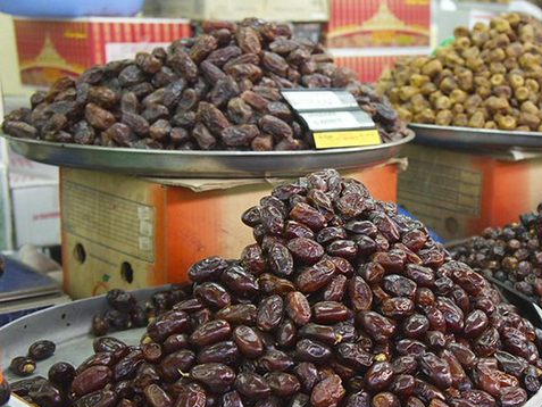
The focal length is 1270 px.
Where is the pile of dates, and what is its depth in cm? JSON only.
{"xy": [303, 348], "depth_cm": 122.8}
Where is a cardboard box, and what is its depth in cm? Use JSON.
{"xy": [160, 224], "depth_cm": 157.0}
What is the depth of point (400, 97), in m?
2.080
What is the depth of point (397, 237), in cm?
134.6
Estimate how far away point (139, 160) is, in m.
1.502
